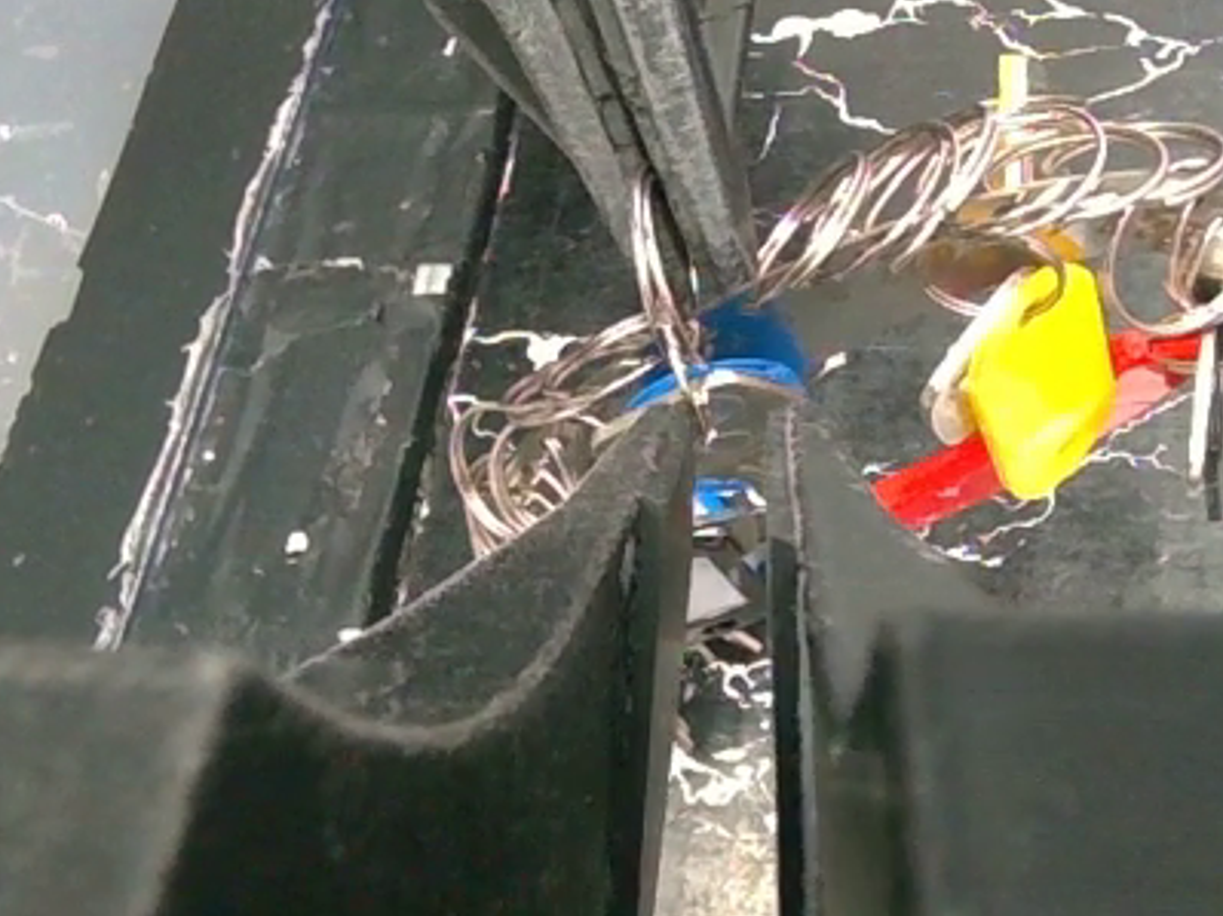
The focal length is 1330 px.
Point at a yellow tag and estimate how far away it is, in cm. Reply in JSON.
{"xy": [1037, 381], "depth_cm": 17.0}
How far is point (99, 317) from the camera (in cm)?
36.7
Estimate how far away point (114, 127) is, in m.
0.400
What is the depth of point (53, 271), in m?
0.379
